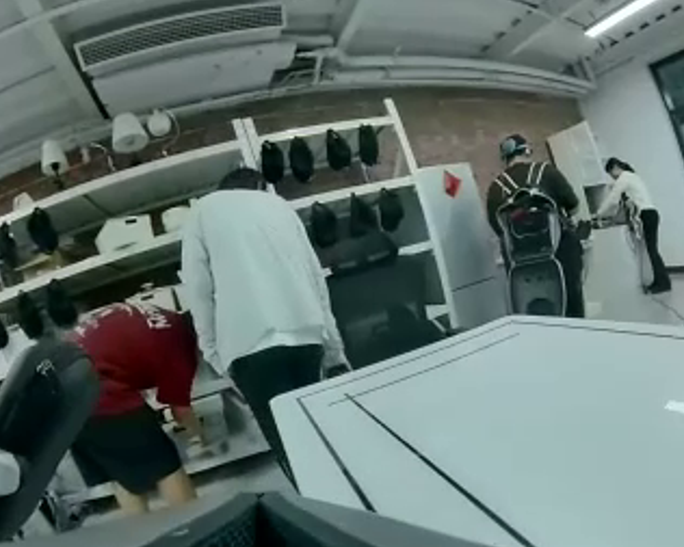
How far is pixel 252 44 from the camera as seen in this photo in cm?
202.2

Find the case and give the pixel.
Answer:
(35, 409)

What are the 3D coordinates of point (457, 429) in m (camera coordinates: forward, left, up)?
(0.334, -0.132, -0.164)

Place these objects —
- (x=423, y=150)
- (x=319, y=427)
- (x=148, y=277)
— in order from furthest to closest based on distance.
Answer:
1. (x=423, y=150)
2. (x=148, y=277)
3. (x=319, y=427)

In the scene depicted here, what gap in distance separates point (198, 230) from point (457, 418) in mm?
934

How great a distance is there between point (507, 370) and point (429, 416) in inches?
6.38

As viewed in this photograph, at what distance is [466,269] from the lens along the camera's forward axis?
2325 millimetres

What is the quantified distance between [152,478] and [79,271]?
1.145m

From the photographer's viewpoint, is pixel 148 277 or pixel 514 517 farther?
pixel 148 277

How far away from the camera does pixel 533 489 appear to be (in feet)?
0.694

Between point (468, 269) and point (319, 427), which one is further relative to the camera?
point (468, 269)

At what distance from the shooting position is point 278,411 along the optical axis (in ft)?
1.645

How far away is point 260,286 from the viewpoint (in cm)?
93.4

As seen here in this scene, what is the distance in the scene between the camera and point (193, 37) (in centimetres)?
171.6

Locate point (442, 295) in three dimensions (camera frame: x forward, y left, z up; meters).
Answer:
(2.190, -0.665, -0.132)

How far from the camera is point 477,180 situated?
10.897 feet

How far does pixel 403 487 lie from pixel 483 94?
4319 mm

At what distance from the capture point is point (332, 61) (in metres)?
2.494
